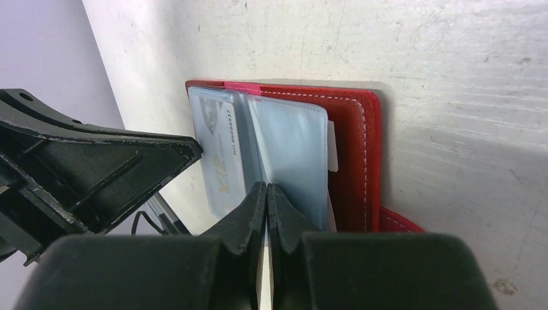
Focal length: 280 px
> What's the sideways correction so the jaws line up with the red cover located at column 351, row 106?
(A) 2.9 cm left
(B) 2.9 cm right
B
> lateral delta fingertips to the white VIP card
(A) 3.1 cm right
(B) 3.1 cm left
B
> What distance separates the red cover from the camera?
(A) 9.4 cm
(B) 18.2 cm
A
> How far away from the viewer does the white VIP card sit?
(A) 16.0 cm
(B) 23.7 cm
A
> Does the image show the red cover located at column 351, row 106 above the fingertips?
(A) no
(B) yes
B
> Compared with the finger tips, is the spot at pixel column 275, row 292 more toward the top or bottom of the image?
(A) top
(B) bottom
B
